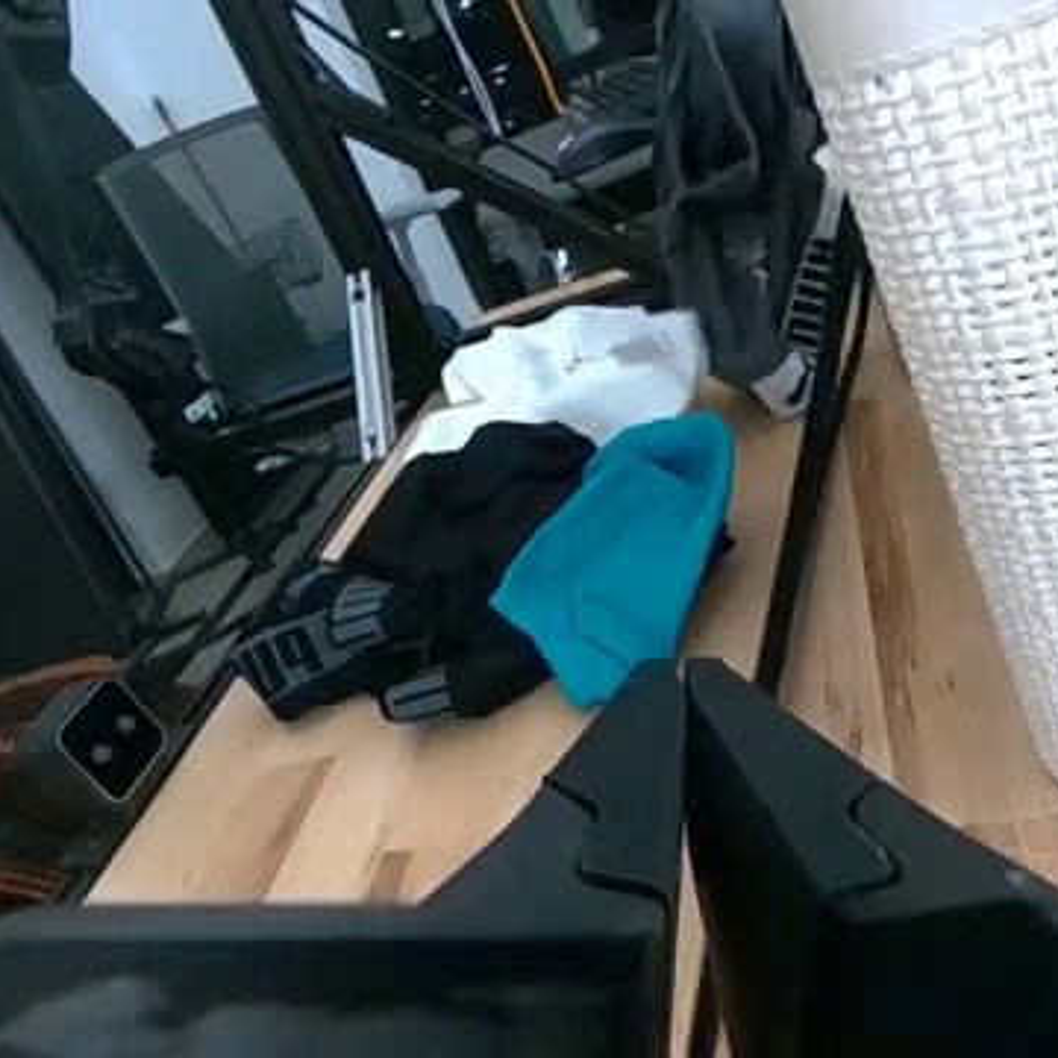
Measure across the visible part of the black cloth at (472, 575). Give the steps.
Actual size ~ 15.4 cm
Edges: (359, 692), (595, 450)
Size in pixels = sqrt((595 - 359)**2 + (692 - 450)**2) = 338 px
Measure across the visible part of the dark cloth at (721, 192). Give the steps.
Actual size ~ 7.6 cm
Edges: (659, 192), (821, 192)
Size in pixels = 821 - 659 = 162 px
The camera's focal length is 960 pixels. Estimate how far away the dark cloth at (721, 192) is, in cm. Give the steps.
Depth = focal length * actual size / size in pixels = 960 * 7.6 / 162 = 45.0 cm
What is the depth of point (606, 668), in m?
0.368
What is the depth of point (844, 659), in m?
0.336
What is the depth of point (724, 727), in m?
0.084
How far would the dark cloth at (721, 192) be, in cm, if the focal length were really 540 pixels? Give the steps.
Depth = focal length * actual size / size in pixels = 540 * 7.6 / 162 = 25.3 cm
